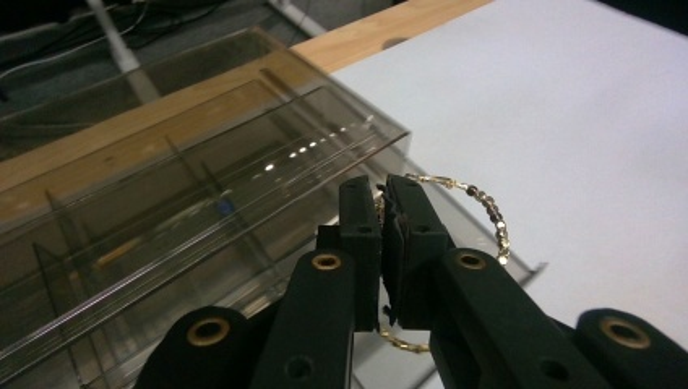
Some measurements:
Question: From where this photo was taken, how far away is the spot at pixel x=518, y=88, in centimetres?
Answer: About 34.8 cm from the camera.

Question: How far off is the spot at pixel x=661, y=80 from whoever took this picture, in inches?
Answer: I'd say 14.0 in.

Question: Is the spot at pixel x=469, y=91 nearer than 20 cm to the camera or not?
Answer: nope

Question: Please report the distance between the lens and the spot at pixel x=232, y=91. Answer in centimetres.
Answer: Somewhere near 23.1 cm.

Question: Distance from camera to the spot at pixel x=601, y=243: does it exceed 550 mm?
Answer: nope

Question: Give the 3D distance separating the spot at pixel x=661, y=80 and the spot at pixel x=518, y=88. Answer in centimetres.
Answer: Around 14.9 cm.

